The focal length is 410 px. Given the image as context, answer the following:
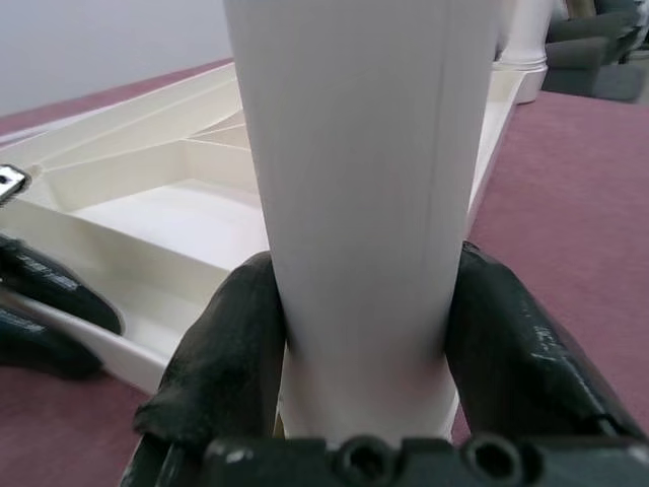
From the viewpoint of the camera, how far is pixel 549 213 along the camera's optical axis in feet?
0.81

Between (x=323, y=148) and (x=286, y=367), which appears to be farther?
(x=286, y=367)

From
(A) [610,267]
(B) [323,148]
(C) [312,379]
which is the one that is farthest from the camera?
(A) [610,267]

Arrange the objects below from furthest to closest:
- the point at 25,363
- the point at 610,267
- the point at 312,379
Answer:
the point at 610,267
the point at 25,363
the point at 312,379

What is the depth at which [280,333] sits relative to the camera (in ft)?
0.26

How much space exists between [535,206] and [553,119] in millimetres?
223

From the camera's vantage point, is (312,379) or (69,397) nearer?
(312,379)

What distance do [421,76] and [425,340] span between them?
0.05m

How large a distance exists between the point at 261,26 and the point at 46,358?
0.14 metres

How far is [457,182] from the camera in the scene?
63 millimetres

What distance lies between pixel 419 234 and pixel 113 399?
0.14 m

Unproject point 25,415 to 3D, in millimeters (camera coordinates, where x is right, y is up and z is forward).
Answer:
(-105, -61, 143)

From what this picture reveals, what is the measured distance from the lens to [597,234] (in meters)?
0.23

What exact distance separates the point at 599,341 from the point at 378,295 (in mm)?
137

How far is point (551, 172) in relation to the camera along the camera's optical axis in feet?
0.99

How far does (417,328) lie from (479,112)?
0.04 meters

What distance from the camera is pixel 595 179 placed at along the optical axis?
0.953 feet

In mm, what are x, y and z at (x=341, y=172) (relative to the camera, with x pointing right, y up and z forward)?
(2, 10, 59)

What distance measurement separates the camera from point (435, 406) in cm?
9.0

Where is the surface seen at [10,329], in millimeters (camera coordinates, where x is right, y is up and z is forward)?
(-110, -31, 143)

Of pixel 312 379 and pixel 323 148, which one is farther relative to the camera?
pixel 312 379

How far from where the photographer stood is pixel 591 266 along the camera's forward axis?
7.91 inches

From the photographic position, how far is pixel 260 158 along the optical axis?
0.07m
